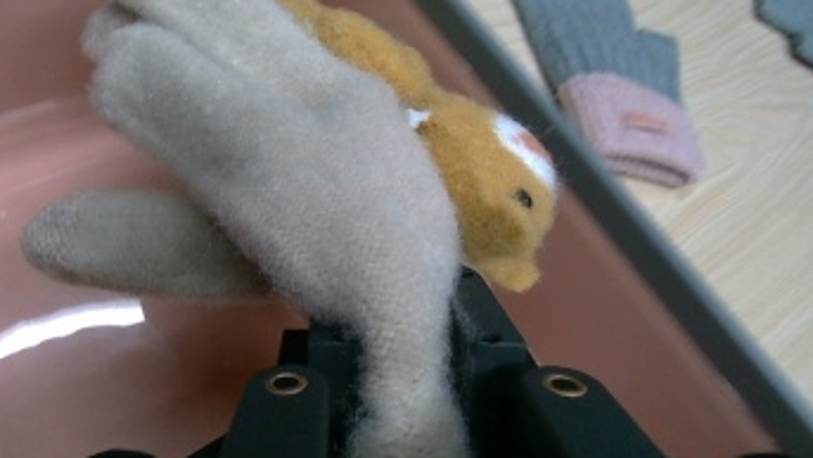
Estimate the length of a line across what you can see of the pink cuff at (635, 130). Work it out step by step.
Actual span ≈ 9.1 cm
Edges: (557, 92), (706, 166)
Span in the image = √((706 − 557)² + (166 − 92)²) = 166 px
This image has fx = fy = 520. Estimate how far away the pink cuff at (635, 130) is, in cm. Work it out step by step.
Distance = focal length × actual span / span in the image = 520 × 9.1 / 166 = 28.5 cm
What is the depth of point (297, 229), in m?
0.083
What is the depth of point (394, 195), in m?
0.085
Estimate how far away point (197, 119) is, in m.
0.087
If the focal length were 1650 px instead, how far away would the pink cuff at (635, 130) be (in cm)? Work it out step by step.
Distance = focal length × actual span / span in the image = 1650 × 9.1 / 166 = 90.5 cm
